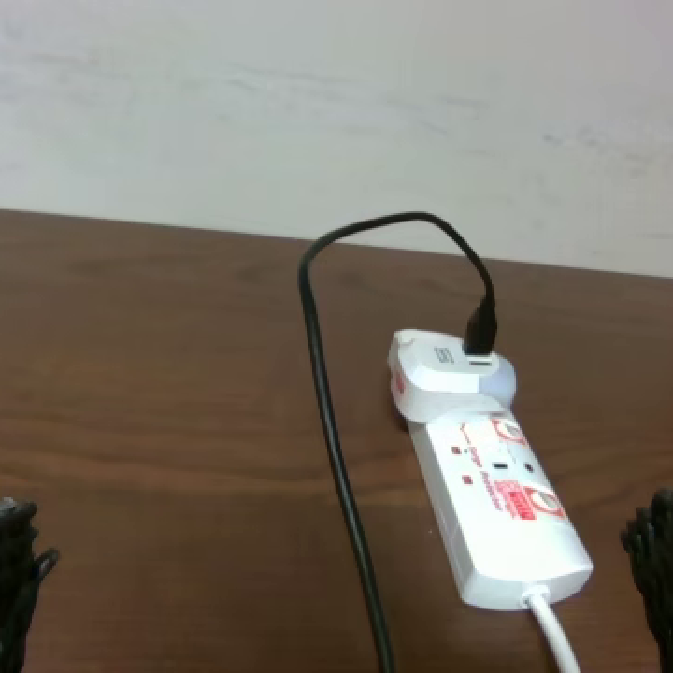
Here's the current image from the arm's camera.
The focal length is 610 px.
Relative to the gripper, the socket at (494,498) is on the right.
To touch the white lead at (550,632), the robot must shift its gripper 0.097 meters right, 0.152 meters down and 0.110 meters forward.
